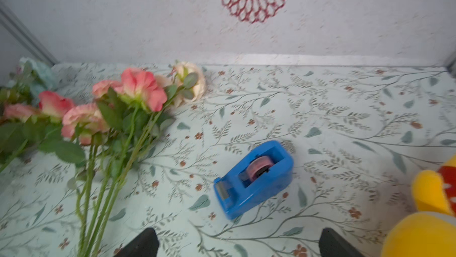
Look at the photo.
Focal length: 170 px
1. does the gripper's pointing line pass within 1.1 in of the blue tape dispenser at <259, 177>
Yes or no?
no
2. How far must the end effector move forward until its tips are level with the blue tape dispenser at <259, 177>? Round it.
12 cm
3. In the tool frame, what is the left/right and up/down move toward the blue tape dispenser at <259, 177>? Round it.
right: 3 cm, down: 5 cm
